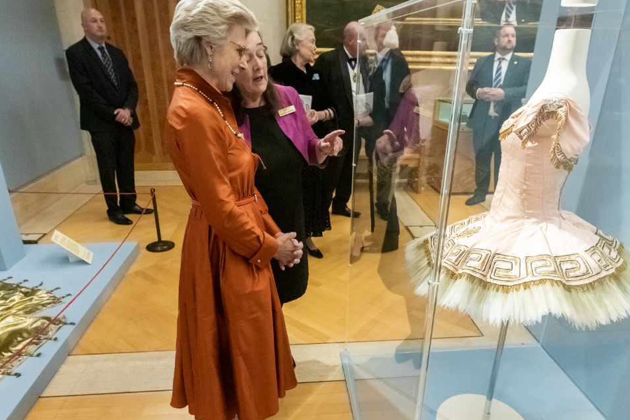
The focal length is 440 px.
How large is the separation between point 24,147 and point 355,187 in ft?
12.7

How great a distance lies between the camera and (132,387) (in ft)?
7.20

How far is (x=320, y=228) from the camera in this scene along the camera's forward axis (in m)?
3.65

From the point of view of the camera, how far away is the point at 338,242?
3.84m

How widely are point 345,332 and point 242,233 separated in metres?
1.47

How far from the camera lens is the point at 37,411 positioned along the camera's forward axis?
2015 millimetres

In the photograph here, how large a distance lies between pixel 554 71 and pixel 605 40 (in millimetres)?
161

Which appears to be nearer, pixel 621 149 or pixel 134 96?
pixel 621 149

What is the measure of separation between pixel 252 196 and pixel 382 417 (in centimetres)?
97

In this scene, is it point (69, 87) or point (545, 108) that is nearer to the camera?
point (545, 108)

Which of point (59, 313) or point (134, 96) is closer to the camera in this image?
point (59, 313)

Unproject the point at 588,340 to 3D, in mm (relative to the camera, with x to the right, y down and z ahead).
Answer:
(1141, 546, 1847)

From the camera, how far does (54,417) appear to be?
1987 mm

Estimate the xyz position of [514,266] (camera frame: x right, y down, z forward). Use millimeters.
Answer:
(622, 179, 1386)

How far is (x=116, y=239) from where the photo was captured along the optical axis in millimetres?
3866

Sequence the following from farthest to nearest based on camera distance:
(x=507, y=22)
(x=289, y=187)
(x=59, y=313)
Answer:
(x=59, y=313)
(x=289, y=187)
(x=507, y=22)

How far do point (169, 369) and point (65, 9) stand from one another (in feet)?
15.3

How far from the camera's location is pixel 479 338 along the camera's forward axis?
7.80 feet

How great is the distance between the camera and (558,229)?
4.80ft

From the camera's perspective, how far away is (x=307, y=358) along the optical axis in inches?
96.4

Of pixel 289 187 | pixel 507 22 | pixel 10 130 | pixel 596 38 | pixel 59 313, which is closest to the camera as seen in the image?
pixel 507 22

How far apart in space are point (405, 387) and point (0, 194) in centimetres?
308

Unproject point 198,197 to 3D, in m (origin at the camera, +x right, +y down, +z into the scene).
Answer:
(-0.37, -0.04, 1.37)
